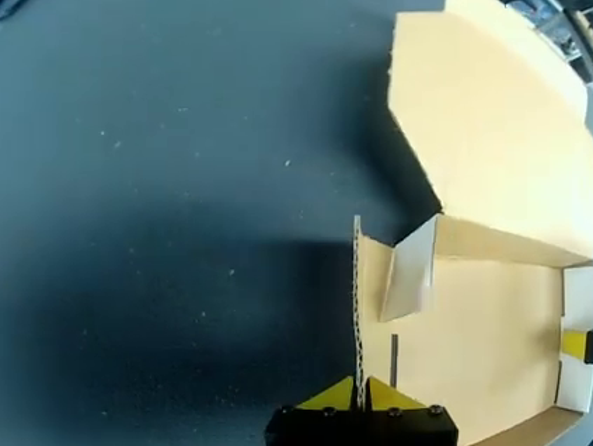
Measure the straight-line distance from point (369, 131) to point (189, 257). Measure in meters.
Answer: 0.120 m
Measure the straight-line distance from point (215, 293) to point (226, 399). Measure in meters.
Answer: 0.050 m
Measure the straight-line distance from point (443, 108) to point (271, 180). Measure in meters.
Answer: 0.090 m
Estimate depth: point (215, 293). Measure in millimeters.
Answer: 129 mm
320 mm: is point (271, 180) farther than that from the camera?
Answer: No
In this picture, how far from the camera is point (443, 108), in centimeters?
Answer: 11.9 cm
